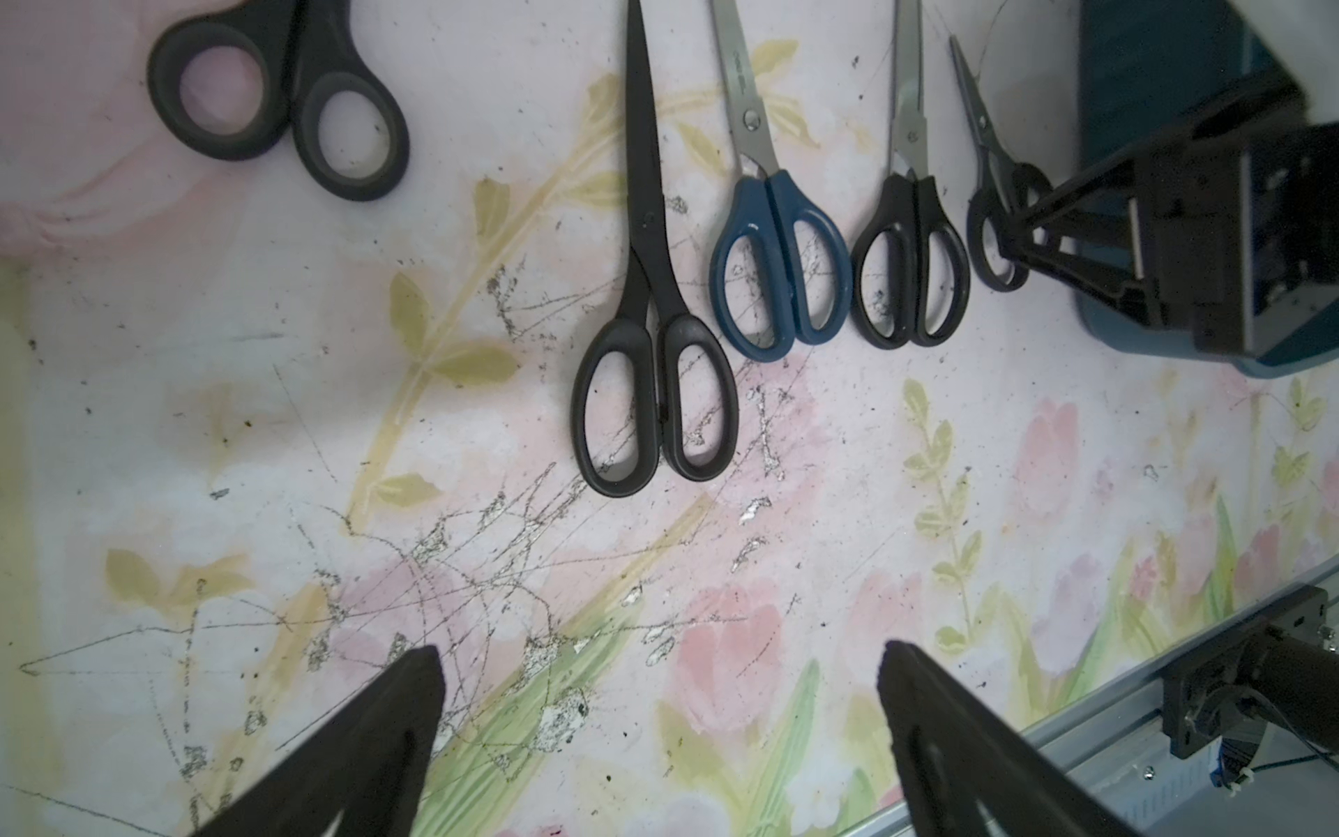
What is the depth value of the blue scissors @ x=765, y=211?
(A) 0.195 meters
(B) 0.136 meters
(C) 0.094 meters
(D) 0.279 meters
A
